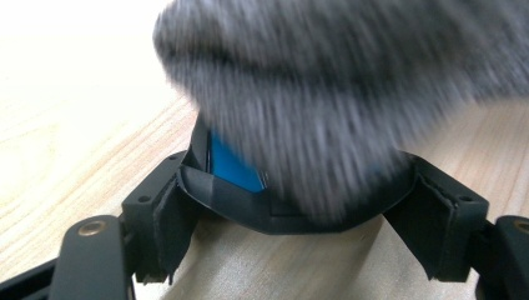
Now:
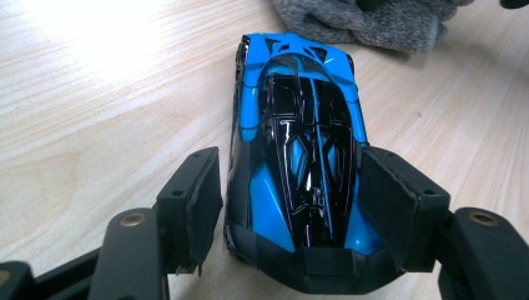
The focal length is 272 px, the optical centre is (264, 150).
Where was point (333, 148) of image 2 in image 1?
moved
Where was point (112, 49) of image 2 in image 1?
[89, 24]
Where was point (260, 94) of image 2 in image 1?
moved
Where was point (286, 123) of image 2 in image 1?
moved
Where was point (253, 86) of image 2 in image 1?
moved
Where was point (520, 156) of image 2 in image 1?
out of view
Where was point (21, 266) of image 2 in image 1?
on the gripper
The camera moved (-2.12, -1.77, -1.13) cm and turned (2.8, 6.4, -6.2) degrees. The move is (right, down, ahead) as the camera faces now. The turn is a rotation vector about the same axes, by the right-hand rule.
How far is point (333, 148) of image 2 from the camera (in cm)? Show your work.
In image 1: it moved, so can't triangulate
Estimated depth ≈ 11.2 cm
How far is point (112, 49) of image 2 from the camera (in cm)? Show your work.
In image 1: (89, 24)
Lens distortion: small
With the camera's turn undone = (89, 24) rotated by (-2.8, -6.4, 6.2) degrees = (63, 10)
Shift in x = 63 - 112 = -49 px
Pixels from centre = 63 - 264 = -201 px
Depth = (focal length · move right - pixels from centre · move ahead) / shift = (272 · (-2.12) - (-201) · (-1.13)) / (-49) = (-576.64 - 227.13) / (-49) = -803.77 / (-49) = 16.4 cm
